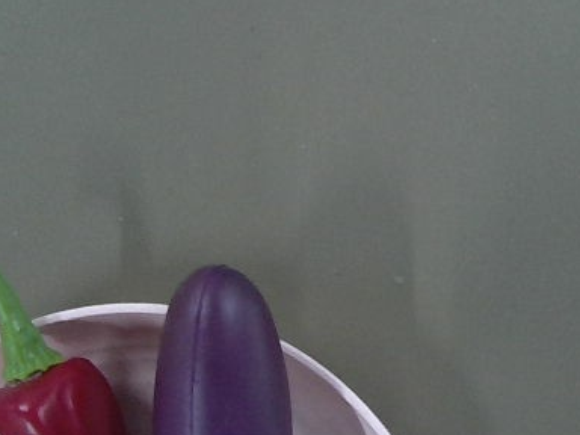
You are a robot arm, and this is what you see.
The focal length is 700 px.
Distance (the surface at (556, 296), the surface at (553, 126)) ... 60 millimeters
range to the surface at (514, 114) ... 245 millimeters
Euclidean the surface at (514, 114)–the surface at (274, 218) ... 92 millimeters
the surface at (76, 360)–the surface at (373, 71) distance ... 139 millimeters
